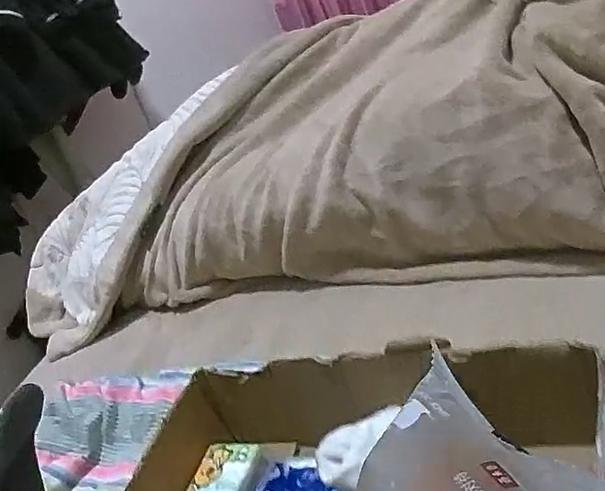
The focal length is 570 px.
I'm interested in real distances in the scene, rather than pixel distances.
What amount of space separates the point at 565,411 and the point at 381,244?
30.2 centimetres

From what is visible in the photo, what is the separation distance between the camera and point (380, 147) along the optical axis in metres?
0.52

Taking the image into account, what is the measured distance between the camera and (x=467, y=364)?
266 mm

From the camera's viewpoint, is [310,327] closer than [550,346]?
No

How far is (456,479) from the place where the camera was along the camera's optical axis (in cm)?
9.7

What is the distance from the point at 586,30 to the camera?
404 mm

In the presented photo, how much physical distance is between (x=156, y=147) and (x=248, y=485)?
0.61 meters

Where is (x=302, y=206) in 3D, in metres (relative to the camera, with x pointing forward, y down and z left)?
(0.561, -0.038, 0.001)

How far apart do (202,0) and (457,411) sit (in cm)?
292.4

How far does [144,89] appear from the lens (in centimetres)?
231.7

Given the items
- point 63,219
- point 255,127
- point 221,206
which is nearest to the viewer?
point 221,206

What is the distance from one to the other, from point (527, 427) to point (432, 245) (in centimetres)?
26.2

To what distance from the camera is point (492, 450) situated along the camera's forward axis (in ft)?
0.33

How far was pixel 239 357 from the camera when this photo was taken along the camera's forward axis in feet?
1.81

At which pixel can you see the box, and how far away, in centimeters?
(509, 378), 25.9 centimeters

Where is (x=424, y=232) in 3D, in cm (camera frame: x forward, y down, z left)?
(50.5, -1.3, -10.8)

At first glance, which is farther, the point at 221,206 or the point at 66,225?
the point at 66,225

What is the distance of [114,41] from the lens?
1.83 meters
